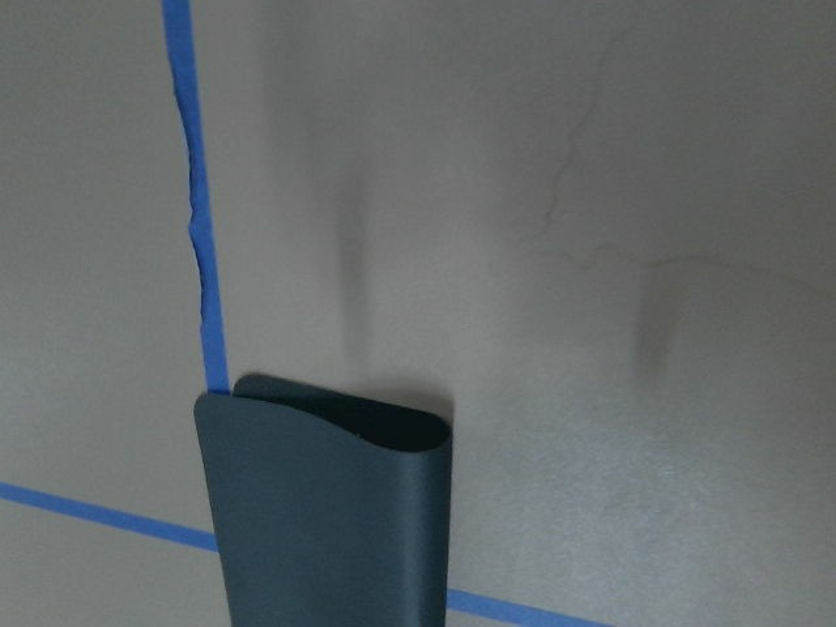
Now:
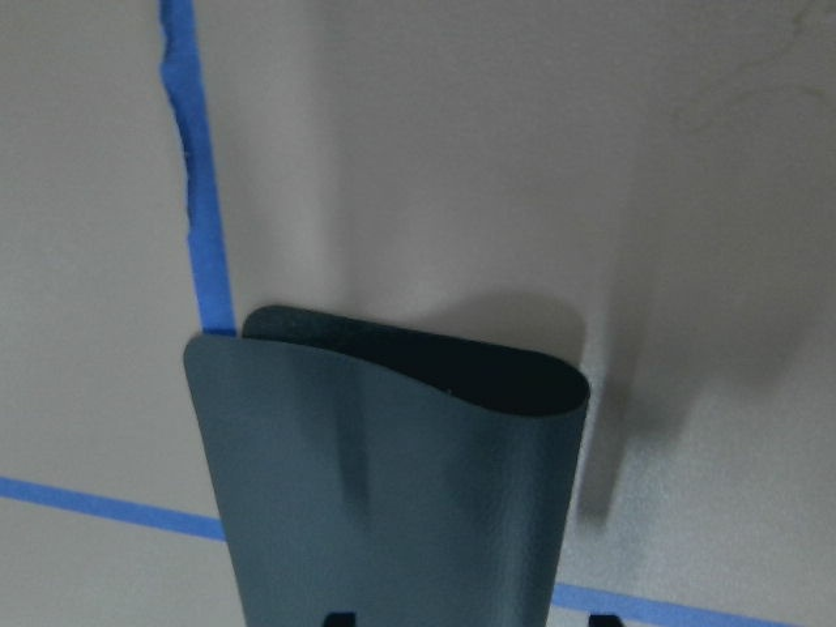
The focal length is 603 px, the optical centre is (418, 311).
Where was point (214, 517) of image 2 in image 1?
[211, 532]
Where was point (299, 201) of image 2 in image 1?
[271, 308]
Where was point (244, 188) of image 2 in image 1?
[237, 298]
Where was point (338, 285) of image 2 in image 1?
[297, 362]
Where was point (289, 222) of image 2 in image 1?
[265, 321]
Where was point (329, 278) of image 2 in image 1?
[291, 358]
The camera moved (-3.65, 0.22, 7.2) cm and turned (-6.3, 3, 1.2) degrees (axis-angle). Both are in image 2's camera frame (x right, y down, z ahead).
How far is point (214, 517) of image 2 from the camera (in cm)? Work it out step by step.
In image 1: (211, 532)
Lens distortion: small
Corrected for the turn = (211, 532) rotated by (6.3, -3, -1.2) degrees = (187, 467)
Shift in y = 467 - 517 = -50 px
Pixels from centre = 467 - 311 = 156 px
Depth = (focal length * move down - pixels from centre * move ahead) / shift = (603 * 0.22 - 156 * 7.2) / (-50) = (132.66 - 1123.2) / (-50) = -990.54 / (-50) = 19.8 cm
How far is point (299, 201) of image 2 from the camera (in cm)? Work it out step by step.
In image 1: (271, 308)
Lens distortion: small
Corrected for the turn = (271, 308) rotated by (6.3, -3, -1.2) degrees = (235, 244)
Shift in x = 235 - 299 = -64 px
Pixels from centre = 235 - 418 = -183 px
Depth = (focal length * move right - pixels from centre * move ahead) / shift = (603 * (-3.65) - (-183) * 7.2) / (-64) = (-2200.95 - (-1317.6)) / (-64) = -883.35 / (-64) = 13.8 cm
